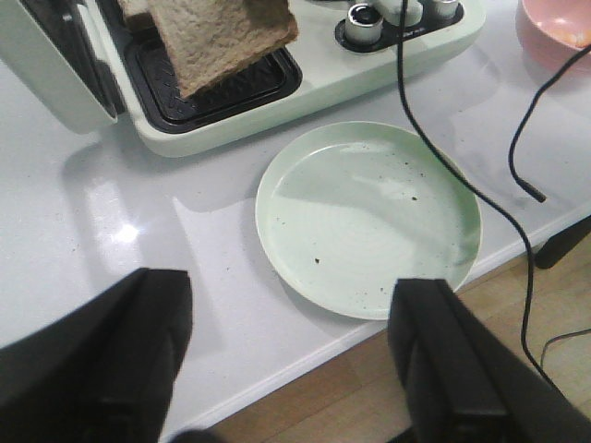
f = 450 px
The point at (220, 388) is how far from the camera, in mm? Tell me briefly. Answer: The range from the camera to the point at (220, 388) is 323 millimeters.
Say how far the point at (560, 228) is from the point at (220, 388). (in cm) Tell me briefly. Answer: Going straight from the point at (560, 228) to the point at (220, 388) covers 30.9 centimeters.
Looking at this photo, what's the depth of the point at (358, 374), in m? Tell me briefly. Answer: Looking through the camera, the point at (358, 374) is about 1.075 meters away.
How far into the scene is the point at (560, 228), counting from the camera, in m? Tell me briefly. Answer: The estimated depth of the point at (560, 228) from the camera is 0.392 meters.
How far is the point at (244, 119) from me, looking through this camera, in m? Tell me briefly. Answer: The point at (244, 119) is at a depth of 0.375 meters.
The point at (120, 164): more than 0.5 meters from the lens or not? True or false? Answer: false
